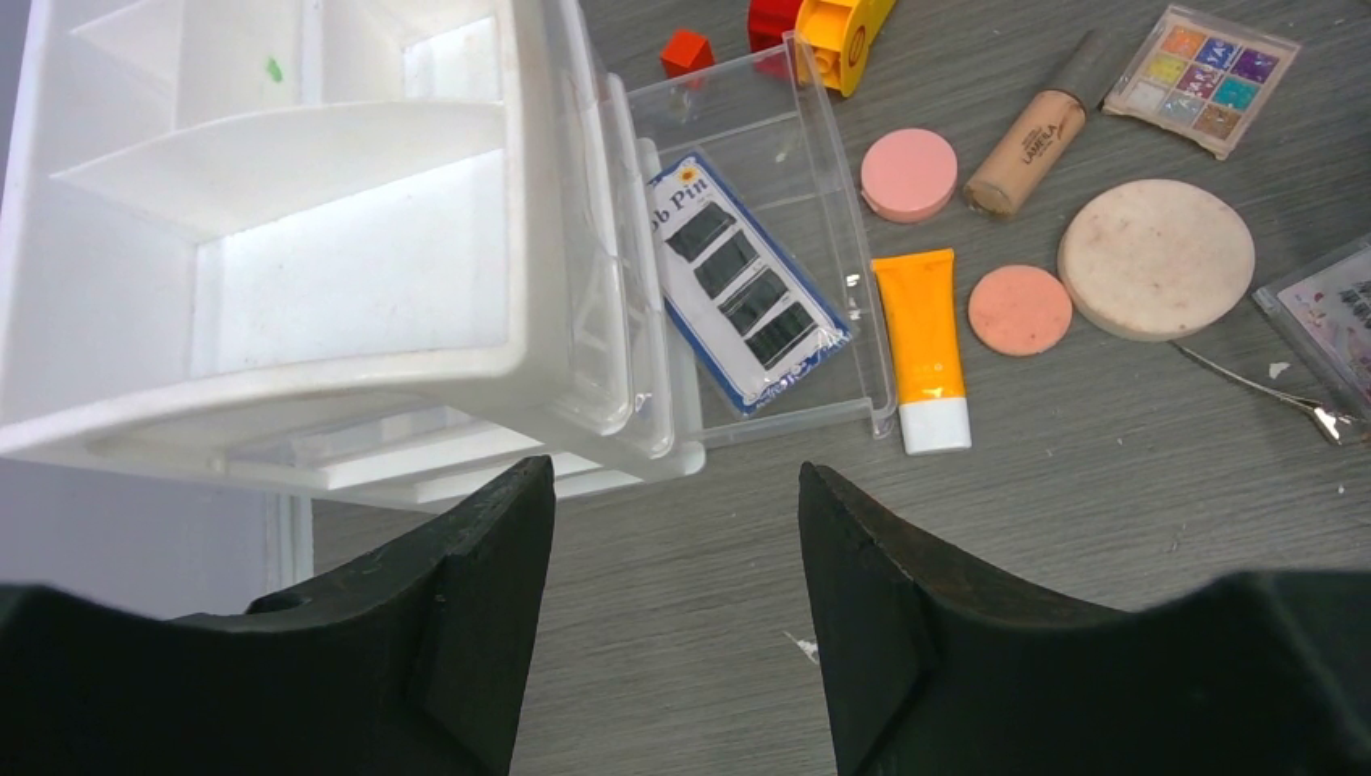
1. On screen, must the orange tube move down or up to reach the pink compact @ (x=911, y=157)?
up
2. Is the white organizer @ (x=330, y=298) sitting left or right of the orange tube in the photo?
left
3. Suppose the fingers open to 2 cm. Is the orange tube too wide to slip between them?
yes
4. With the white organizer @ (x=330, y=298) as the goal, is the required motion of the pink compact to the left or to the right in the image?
left
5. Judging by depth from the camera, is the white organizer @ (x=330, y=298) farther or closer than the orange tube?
closer
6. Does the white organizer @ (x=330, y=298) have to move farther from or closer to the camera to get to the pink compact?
farther
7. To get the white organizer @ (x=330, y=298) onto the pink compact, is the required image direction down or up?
up
